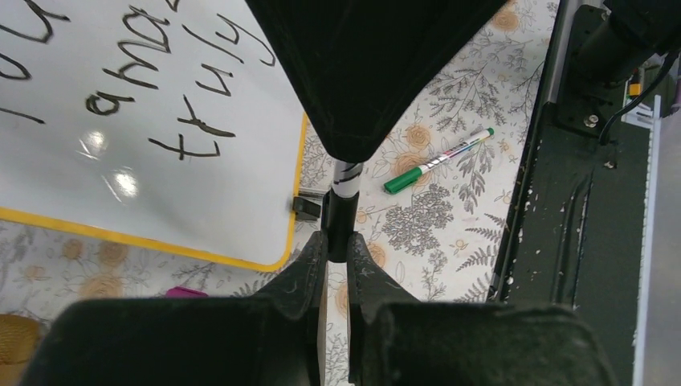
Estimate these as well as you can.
Q1. Of pixel (302, 156) and pixel (292, 78), which lies nearer to the camera?
A1. pixel (292, 78)

Q2. Which lies at a shorter distance from the camera: pixel (86, 294) or pixel (537, 31)?
A2. pixel (86, 294)

Q3. does pixel (161, 162) sit closer to the lens than pixel (441, 154) does
Return a boolean.
A3. true

Q4. Depth estimate for pixel (517, 173), please. Measure in centimetres.
A4. 37.4

Q5. How far apart are pixel (441, 154) and pixel (517, 173) in real space, point to point (centimetres)?
A5. 8.7

